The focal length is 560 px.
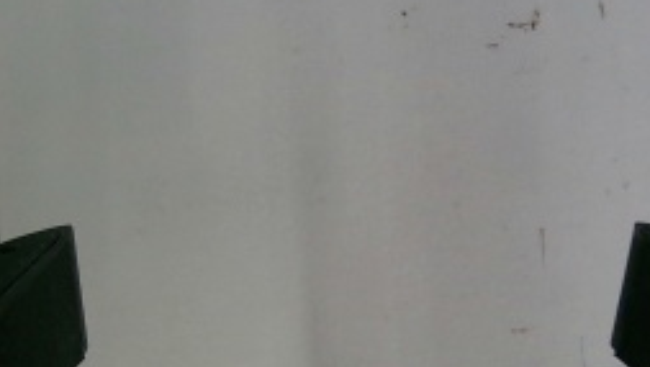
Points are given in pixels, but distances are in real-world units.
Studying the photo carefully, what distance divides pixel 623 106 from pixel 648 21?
1.55 inches

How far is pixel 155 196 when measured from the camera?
238 millimetres

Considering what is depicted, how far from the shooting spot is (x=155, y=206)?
0.238 m

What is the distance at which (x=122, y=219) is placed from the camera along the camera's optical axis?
23.7 centimetres

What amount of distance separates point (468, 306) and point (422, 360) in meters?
0.031

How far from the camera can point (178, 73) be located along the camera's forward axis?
24.1cm

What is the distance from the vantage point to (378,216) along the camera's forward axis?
24.4cm

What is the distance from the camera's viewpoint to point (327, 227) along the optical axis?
24.3cm

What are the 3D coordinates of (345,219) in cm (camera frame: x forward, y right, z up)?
(24.3, 0.8, -1.6)

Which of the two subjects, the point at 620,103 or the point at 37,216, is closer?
the point at 37,216

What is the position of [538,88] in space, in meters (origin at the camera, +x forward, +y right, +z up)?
(0.252, 0.093, 0.041)

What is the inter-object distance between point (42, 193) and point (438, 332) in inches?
7.17

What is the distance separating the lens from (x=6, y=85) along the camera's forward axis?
236mm

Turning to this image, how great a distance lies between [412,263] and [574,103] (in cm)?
10.0

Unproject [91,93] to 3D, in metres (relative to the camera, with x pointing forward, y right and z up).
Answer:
(0.238, -0.101, 0.039)

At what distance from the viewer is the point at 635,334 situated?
94 millimetres

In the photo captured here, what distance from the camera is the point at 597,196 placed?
25.2 cm

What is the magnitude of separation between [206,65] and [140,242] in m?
0.082

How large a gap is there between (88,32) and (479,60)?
0.170 m
